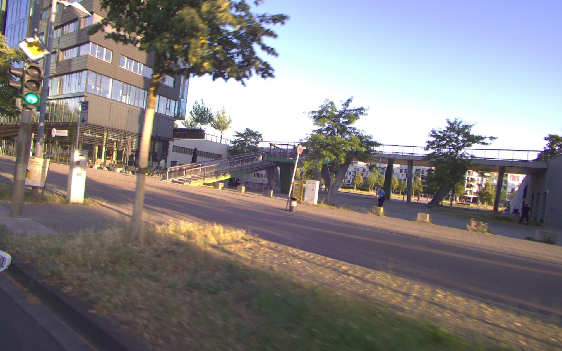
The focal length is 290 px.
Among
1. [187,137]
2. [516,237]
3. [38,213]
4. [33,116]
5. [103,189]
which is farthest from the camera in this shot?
[187,137]

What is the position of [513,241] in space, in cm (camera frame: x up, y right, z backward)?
(-237, 986, -1230)

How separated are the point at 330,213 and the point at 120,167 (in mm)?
28551

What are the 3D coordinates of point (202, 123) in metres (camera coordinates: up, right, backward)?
(11.23, -15.53, -56.25)

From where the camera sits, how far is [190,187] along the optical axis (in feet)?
74.2

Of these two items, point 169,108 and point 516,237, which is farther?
point 169,108

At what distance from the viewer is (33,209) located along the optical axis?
24.8 feet

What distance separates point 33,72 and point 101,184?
13659 mm

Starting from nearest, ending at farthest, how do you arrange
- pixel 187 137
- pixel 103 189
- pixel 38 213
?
pixel 38 213
pixel 103 189
pixel 187 137

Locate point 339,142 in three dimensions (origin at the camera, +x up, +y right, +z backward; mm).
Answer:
(2451, 3520, -17759)

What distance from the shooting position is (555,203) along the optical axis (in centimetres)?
2633

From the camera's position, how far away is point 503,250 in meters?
9.86

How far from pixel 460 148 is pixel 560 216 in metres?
9.84

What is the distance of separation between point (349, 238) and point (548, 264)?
5771 mm

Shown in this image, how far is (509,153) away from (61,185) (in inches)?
1594

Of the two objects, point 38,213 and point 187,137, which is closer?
point 38,213

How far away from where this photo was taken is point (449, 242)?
10.2 m

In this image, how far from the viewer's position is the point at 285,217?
39.7ft

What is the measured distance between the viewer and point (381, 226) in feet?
40.4

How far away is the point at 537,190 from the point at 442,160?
12658mm

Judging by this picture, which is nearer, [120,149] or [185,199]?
[185,199]

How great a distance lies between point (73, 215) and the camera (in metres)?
7.50

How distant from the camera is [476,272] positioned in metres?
6.92
